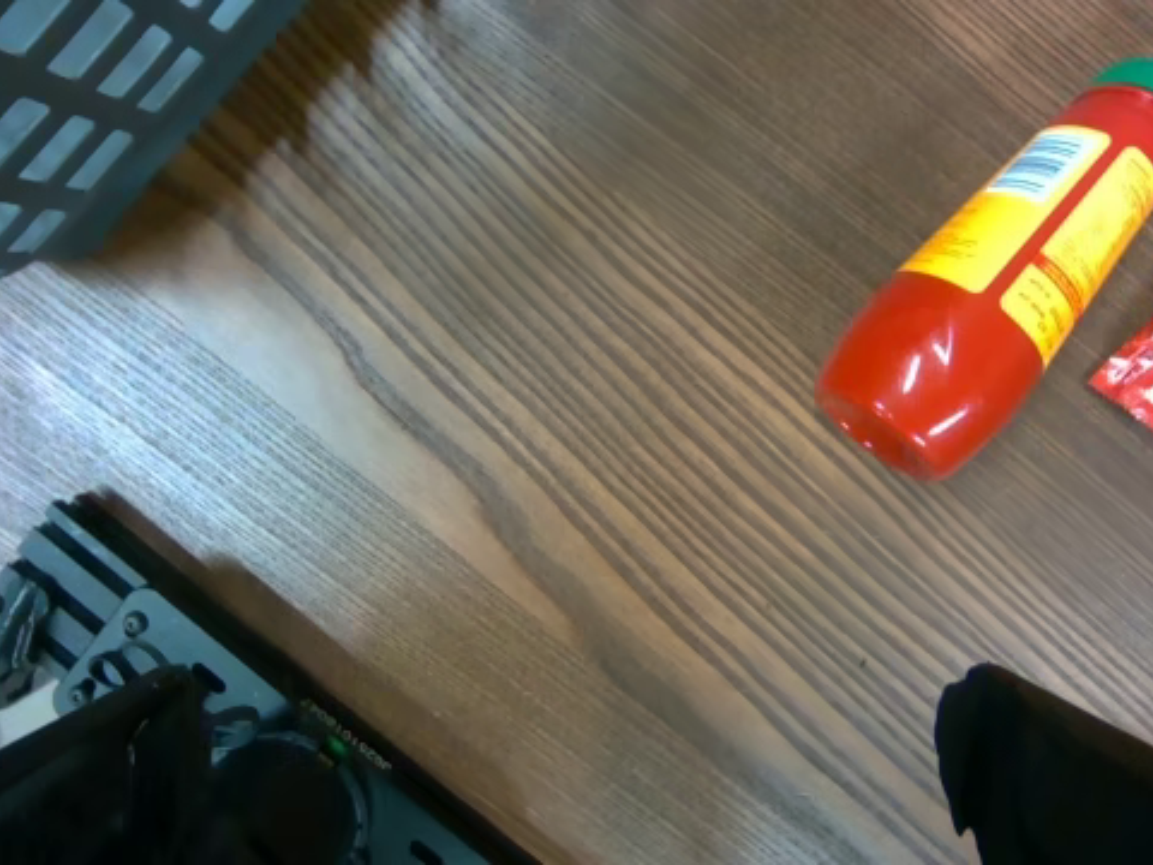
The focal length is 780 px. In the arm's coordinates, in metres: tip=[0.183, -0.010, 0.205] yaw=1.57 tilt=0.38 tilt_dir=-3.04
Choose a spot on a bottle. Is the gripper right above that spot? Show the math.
Bottle: pixel (945, 352)
Going straight down, the gripper lands at: (606, 474)
Gap right in the picture ~ 0.110 m
Gap up in the picture ~ 0.049 m
Picture right, in the arm's axes = (cos(yaw), sin(yaw)) = (cos(1.57), sin(1.57)) = (0.001, 1.000)
Picture up, in the arm's axes = (-sin(yaw), cos(yaw)) = (-1.000, 0.001)
Move = gap right * picture right + gap up * picture up = 0.110 * (0.001, 1.000) + 0.049 * (-1.000, 0.001) = (-0.049, 0.110) m
Goal = tip + move = (0.183, -0.010) + (-0.049, 0.110) = (0.134, 0.100) m
Distance to move = sqrt((-0.049)**2 + 0.110**2) = 0.120 m
Lined up (within 0.02 m)? 0.120 >= 0.02, so no
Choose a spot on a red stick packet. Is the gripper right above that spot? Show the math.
Red stick packet: pixel (1151, 376)
Going straight down, the gripper lands at: (606, 474)
Gap right in the picture ~ 0.204 m
Gap up in the picture ~ 0.042 m
Picture right, in the arm's axes = (cos(yaw), sin(yaw)) = (cos(1.57), sin(1.57)) = (0.001, 1.000)
Picture up, in the arm's axes = (-sin(yaw), cos(yaw)) = (-1.000, 0.001)
Move = gap right * picture right + gap up * picture up = 0.204 * (0.001, 1.000) + 0.042 * (-1.000, 0.001) = (-0.042, 0.204) m
Goal = tip + move = (0.183, -0.010) + (-0.042, 0.204) = (0.141, 0.194) m
Distance to move = sqrt((-0.042)**2 + 0.204**2) = 0.208 m
Lined up (within 0.02 m)? 0.208 >= 0.02, so no
